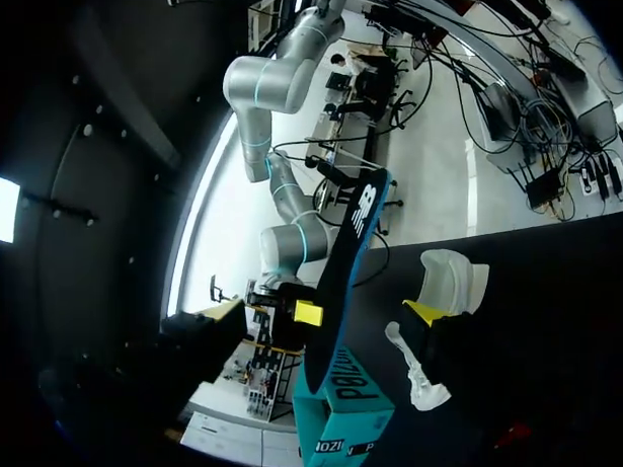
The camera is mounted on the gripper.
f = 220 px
Checking: how far is pixel [386, 114] from my camera right now?
3.18m
Depth of the insole @ [341, 285] from the viewer?
0.20m
Is the distance from the camera to pixel [372, 123] smaller than the distance from the camera to pixel [351, 313]? (Y/N)
N
